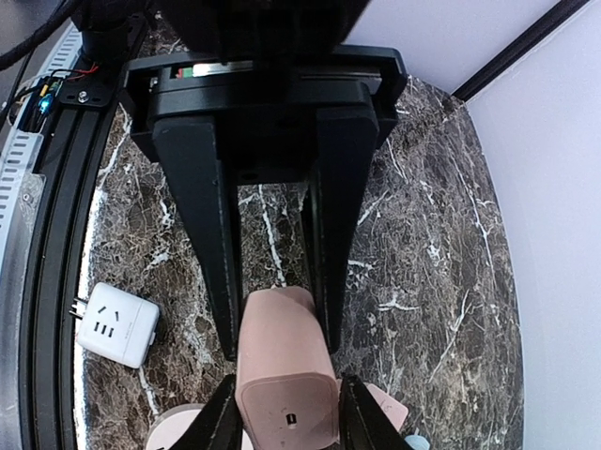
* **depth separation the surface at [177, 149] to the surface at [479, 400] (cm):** 31.5
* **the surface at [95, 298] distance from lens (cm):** 21.9
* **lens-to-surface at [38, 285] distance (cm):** 24.3
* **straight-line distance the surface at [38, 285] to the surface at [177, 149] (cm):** 27.8
